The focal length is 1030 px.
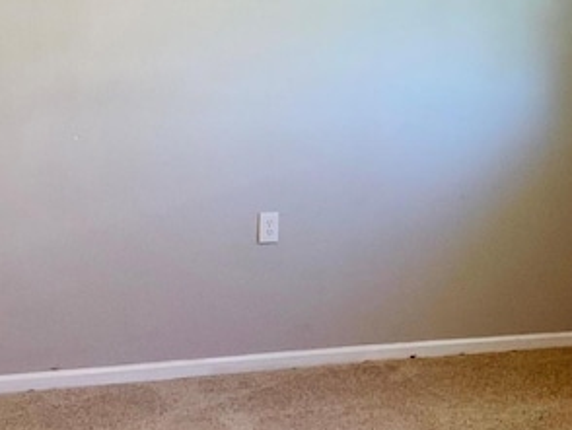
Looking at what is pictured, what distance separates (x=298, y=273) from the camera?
4.05 meters

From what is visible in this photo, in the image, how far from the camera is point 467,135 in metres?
4.08

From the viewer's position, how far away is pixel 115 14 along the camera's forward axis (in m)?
3.67

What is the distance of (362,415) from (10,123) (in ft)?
5.27

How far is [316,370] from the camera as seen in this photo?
406cm

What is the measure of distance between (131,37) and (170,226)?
0.72 m

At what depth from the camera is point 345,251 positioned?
4.08m

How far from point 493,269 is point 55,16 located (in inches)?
78.6

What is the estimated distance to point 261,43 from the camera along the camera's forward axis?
12.5ft

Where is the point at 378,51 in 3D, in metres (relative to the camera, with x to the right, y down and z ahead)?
(0.36, -0.63, 3.93)

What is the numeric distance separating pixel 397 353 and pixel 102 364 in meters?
1.16

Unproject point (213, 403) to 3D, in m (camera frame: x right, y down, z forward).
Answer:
(-0.26, 0.67, 3.75)

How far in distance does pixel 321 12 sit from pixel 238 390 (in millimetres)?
1437

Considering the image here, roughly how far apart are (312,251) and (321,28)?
2.86 feet

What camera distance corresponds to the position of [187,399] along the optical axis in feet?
12.4

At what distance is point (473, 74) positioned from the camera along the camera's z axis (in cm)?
404

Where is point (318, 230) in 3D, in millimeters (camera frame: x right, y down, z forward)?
(126, 59, 4032)

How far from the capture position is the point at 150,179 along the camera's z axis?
3.84m
